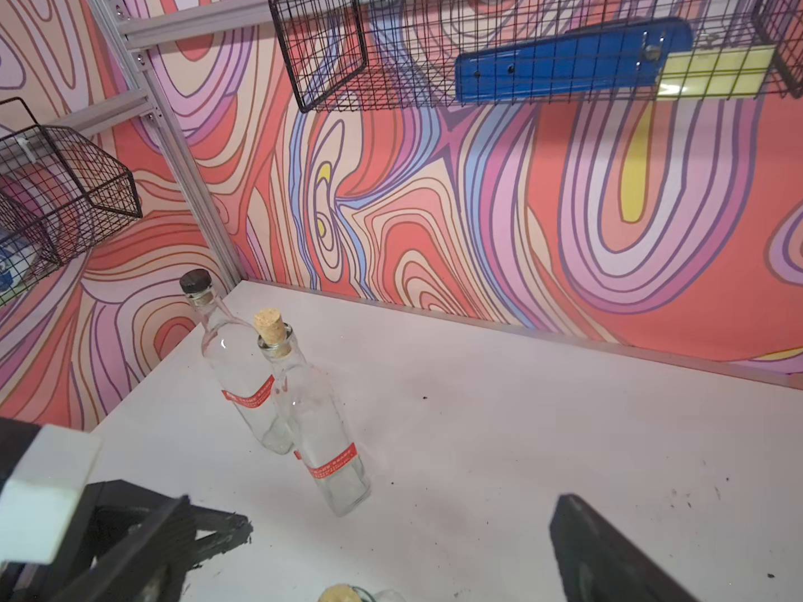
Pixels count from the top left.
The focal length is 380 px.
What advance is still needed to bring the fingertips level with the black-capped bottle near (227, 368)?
approx. 0.289 m
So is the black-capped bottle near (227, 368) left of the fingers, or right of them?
left
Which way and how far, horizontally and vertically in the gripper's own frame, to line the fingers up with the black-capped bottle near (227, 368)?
left by 0.171 m, then down by 0.166 m
